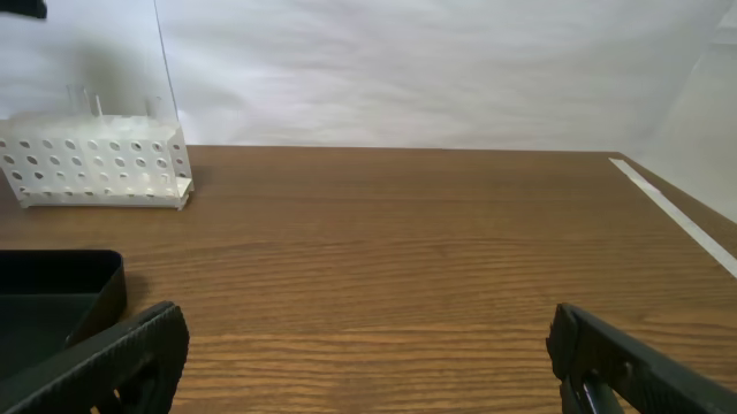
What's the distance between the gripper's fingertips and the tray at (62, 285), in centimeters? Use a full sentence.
The tray at (62, 285) sits 34.1 cm from the gripper's fingertips.
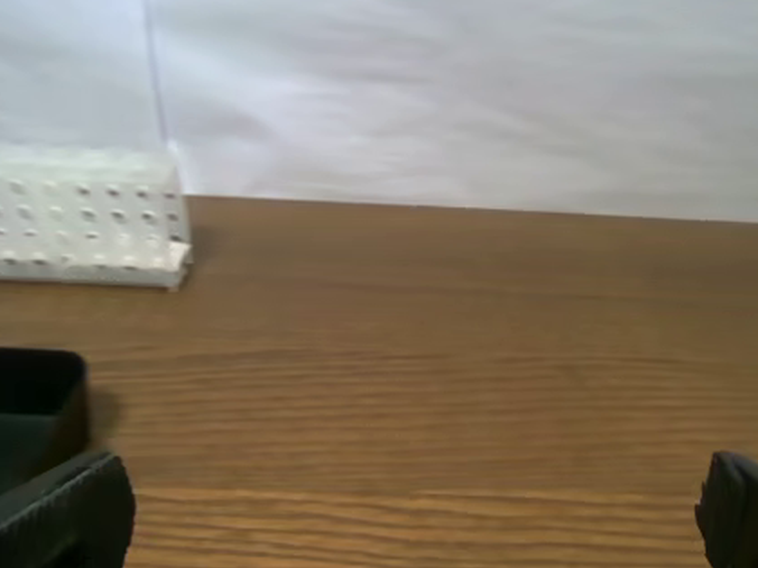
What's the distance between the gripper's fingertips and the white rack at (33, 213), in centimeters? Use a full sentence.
The white rack at (33, 213) sits 43.8 cm from the gripper's fingertips.
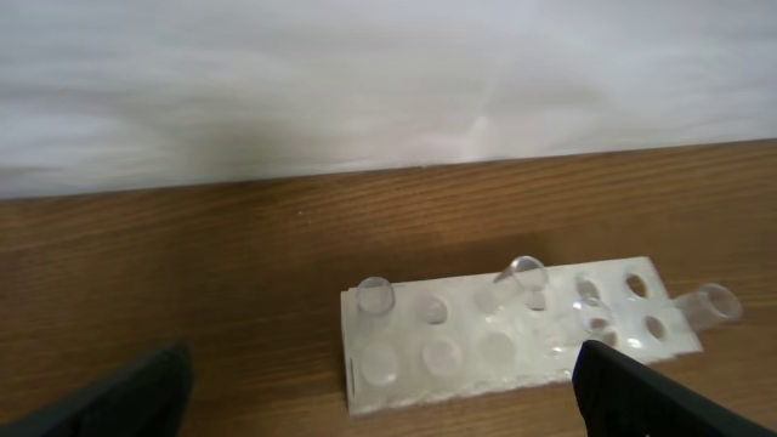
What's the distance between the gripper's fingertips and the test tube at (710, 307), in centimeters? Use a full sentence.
The test tube at (710, 307) sits 18.6 cm from the gripper's fingertips.
